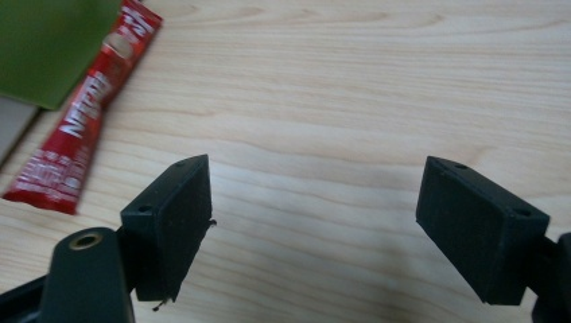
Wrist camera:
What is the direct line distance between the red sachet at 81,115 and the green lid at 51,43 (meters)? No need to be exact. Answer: 0.06
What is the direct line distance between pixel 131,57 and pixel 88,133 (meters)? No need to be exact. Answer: 0.06
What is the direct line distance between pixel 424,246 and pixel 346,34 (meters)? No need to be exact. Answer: 0.13
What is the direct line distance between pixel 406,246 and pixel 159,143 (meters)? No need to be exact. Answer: 0.13
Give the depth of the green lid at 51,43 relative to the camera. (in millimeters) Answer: 163
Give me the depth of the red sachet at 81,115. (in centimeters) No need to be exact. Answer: 14
